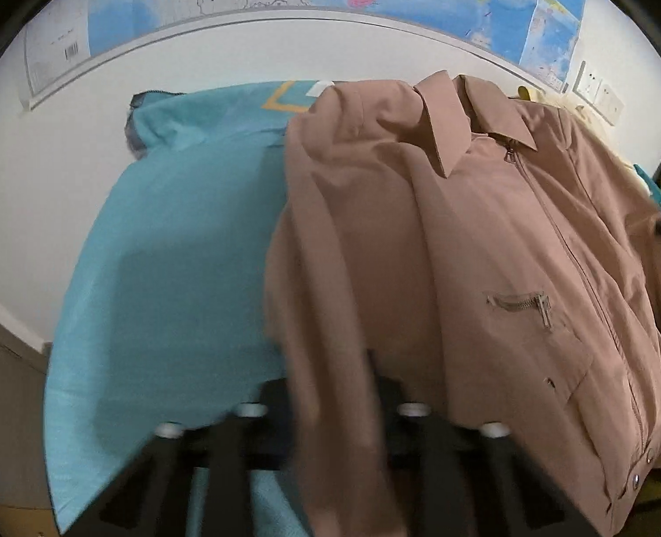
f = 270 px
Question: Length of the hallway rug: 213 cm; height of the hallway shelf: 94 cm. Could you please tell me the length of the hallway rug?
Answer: 213 cm

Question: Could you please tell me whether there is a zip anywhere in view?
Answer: Yes, there is a zip in view.

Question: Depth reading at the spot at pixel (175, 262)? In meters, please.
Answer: The spot at pixel (175, 262) sits about 0.167 m away.

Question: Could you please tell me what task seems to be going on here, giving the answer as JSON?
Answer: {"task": "handling a garment, perhaps to fold or tidy it"}

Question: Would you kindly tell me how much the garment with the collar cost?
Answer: I'm sorry, but the photo doesn't show what it cost.

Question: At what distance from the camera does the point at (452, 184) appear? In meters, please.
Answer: Close to 0.213 m.

